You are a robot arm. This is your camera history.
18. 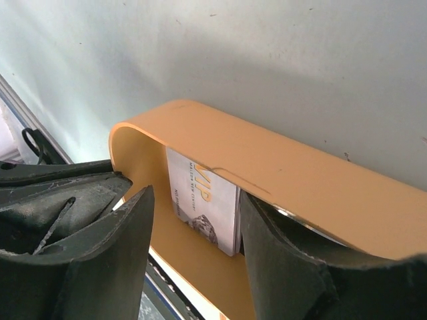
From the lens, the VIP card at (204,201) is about 6.5 in away.
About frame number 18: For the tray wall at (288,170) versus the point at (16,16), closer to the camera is the tray wall at (288,170).
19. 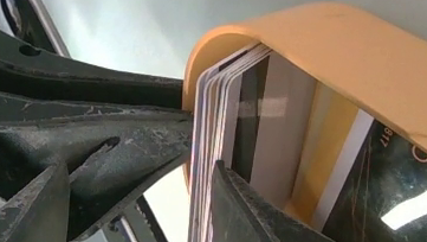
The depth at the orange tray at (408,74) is 5.0 in.
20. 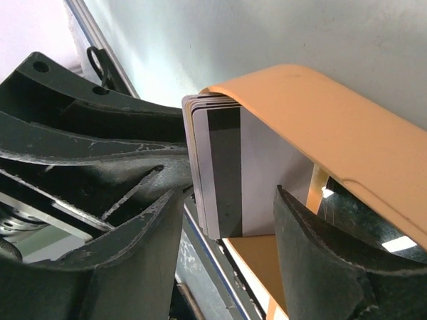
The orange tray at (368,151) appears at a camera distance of 3.4 in.
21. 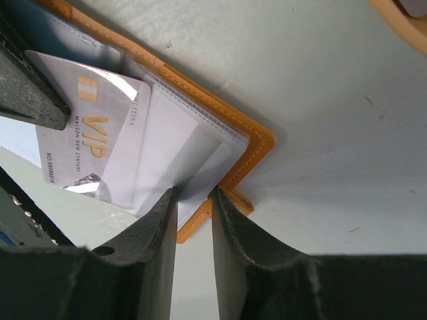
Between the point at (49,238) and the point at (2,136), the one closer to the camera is the point at (2,136).
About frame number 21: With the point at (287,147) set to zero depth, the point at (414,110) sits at -0.9 in.
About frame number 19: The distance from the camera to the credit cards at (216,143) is 6.3 in.
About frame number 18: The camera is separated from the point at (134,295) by 4.0 in.
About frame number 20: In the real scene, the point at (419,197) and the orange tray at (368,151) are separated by 0.7 in, point to point.
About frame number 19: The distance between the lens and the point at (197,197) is 6.7 in.
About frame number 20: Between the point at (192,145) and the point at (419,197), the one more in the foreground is the point at (419,197).
